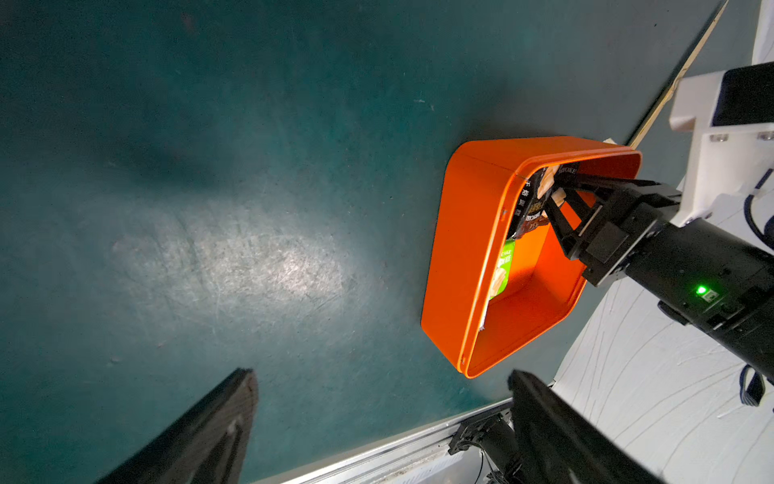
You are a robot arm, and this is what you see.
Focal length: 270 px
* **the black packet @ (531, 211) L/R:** right
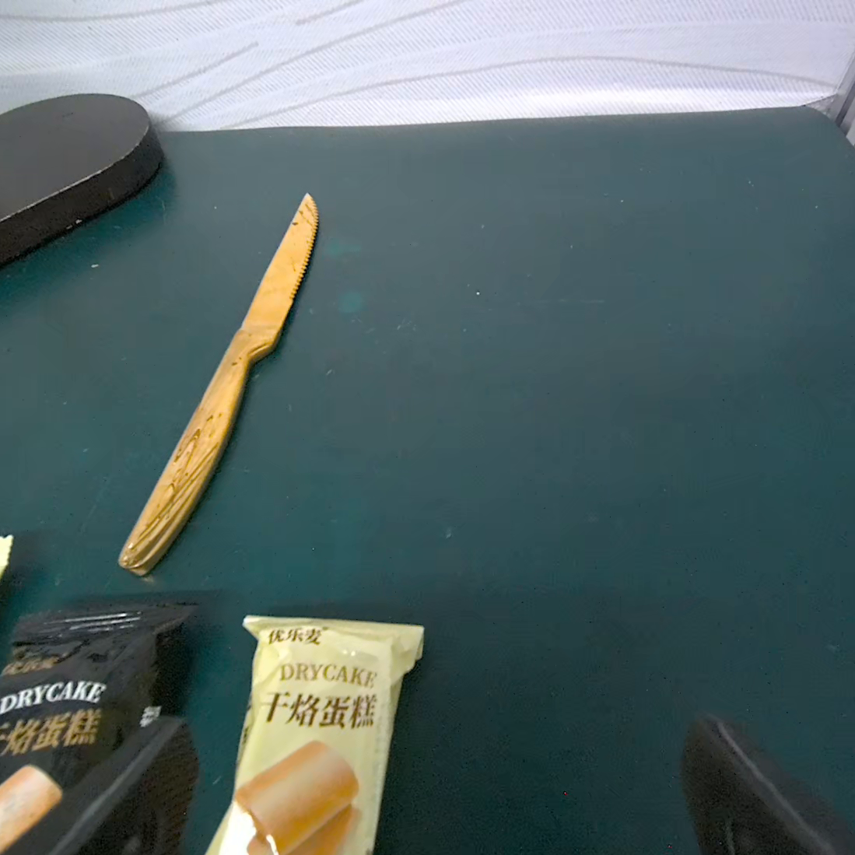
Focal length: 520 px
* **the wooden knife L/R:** left
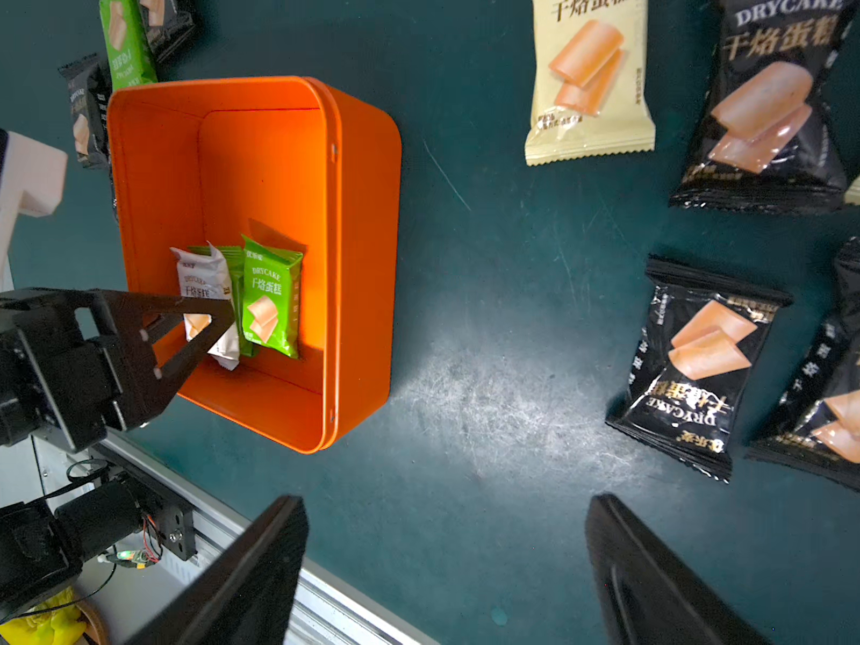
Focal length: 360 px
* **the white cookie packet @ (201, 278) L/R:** left
